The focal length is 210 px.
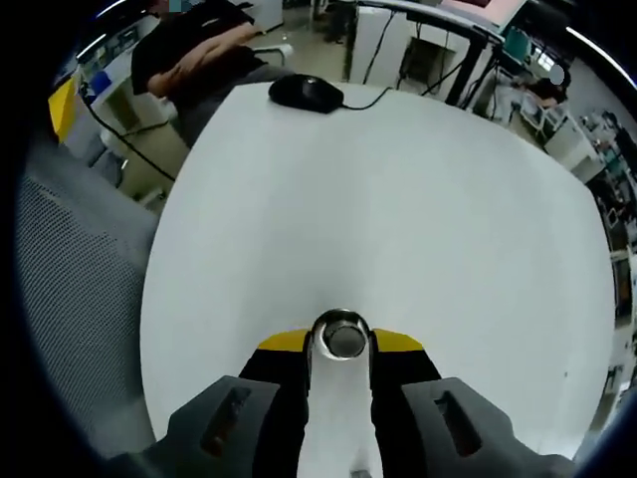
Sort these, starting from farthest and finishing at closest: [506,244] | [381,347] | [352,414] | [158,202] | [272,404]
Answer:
[158,202], [506,244], [352,414], [381,347], [272,404]

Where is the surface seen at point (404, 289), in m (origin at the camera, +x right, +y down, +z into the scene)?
(0.062, 0.044, 0.171)

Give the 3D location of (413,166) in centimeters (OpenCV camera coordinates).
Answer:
(9.4, -8.3, 22.2)

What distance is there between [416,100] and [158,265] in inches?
17.15

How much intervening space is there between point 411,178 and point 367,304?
14.2cm

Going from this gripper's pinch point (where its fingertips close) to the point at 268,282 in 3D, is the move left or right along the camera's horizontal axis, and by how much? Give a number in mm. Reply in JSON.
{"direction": "left", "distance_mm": 64}

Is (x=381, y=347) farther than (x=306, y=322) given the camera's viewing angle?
No

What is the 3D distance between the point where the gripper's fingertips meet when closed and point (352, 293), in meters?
0.042

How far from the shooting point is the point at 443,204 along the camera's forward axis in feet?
0.673

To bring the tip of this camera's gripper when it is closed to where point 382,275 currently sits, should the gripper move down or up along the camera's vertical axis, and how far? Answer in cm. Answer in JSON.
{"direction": "up", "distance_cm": 2.4}

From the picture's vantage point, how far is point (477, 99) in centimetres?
122.9

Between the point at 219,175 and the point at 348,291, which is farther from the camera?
the point at 219,175

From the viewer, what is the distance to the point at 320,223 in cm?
18.9

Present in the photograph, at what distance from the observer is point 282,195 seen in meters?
0.198

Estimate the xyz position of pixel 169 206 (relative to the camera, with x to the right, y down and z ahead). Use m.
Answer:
(-0.188, -0.037, 0.190)

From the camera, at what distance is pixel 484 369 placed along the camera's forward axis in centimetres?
14.1

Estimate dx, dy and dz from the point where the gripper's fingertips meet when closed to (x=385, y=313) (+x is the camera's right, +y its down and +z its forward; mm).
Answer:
(33, 7, 35)

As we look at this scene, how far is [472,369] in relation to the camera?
142 millimetres

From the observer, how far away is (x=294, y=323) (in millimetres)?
157

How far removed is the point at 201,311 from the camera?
0.154 meters

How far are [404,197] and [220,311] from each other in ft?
0.674

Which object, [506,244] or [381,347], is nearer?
[381,347]

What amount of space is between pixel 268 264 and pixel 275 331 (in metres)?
0.056

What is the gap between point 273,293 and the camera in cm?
16.5

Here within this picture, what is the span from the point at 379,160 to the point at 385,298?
14.7cm

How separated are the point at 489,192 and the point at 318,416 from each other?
0.316 m

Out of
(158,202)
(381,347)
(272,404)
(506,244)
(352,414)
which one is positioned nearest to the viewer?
(272,404)
